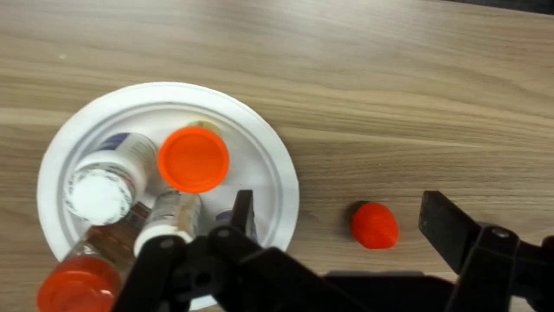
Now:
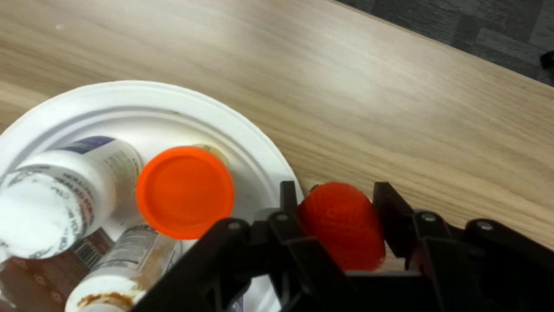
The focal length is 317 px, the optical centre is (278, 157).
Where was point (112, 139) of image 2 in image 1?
[128, 134]
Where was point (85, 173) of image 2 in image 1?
[121, 162]
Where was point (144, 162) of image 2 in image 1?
[157, 145]
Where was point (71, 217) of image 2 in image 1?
[123, 193]
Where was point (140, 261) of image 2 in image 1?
[174, 214]
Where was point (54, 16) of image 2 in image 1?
[55, 49]
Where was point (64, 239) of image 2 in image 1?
[122, 208]
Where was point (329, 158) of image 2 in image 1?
[298, 108]
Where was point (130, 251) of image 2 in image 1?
[165, 210]
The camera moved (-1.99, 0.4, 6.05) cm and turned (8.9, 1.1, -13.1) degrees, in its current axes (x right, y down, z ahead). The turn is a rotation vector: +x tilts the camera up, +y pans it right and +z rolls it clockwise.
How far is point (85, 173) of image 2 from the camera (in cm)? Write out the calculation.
In image 1: (121, 162)
Lens distortion: small
Without the rotation = (121, 162) rotated by (-8.9, -1.1, 13.1) degrees = (110, 174)
Disparity in x = 110 − 85 = 25 px
Pixels from centre = 110 − 278 = -168 px
Depth = (focal length × move right − pixels from centre × move ahead) / disparity = (317 × (-1.99) − (-168) × 6.05) / 25 = (-630.83 − (-1016.4)) / 25 = 385.57 / 25 = 15.4 cm
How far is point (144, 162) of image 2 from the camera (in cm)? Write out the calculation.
In image 1: (157, 145)
Lens distortion: small
Without the rotation = (157, 145) rotated by (-8.9, -1.1, 13.1) degrees = (150, 166)
Disparity in x = 150 − 144 = 6 px, too small to triangulate
Depth ≈ 21.5 cm
